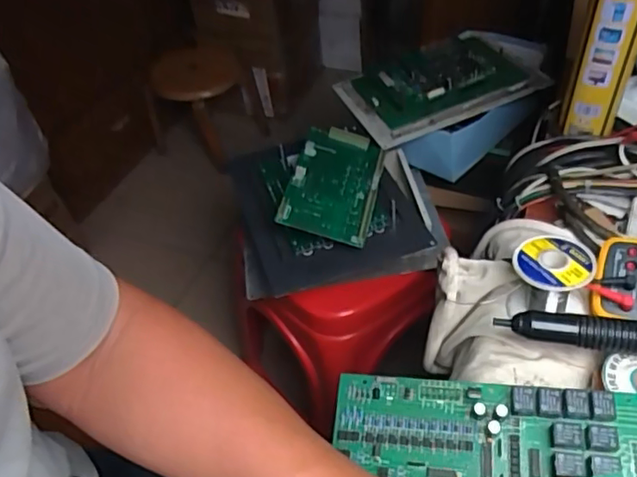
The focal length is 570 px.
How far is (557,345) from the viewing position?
46.3cm

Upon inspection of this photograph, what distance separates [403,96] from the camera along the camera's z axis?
2.959 ft

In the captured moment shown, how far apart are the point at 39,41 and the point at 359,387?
4.525ft

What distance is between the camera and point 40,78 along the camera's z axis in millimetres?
1543

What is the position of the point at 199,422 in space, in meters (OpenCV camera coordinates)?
(-0.071, 0.110, 0.347)

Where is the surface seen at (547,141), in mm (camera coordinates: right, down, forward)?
(278, -118, 682)

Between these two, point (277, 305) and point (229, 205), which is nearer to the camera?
point (277, 305)

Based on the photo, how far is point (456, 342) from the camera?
563mm

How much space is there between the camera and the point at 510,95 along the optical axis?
89.5 cm

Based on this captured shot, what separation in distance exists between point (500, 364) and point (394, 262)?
1.128 ft

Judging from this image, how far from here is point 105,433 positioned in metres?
0.364

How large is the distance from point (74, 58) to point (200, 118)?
33.6 centimetres

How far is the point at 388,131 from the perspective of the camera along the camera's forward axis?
0.873 metres

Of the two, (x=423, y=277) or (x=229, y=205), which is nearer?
(x=423, y=277)

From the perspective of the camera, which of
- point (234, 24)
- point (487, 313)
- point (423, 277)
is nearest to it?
point (487, 313)

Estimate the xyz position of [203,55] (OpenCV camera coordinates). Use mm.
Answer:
(-320, -514, 1635)

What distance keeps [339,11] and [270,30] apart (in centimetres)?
33.3

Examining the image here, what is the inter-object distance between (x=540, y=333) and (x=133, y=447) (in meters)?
0.303

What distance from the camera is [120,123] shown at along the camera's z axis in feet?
5.415

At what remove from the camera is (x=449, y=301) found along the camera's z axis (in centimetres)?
55.0

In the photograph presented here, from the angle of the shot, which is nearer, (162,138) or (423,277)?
(423,277)

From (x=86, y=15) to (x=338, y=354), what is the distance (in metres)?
1.058

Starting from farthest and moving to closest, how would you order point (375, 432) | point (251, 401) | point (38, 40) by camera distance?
point (38, 40), point (375, 432), point (251, 401)
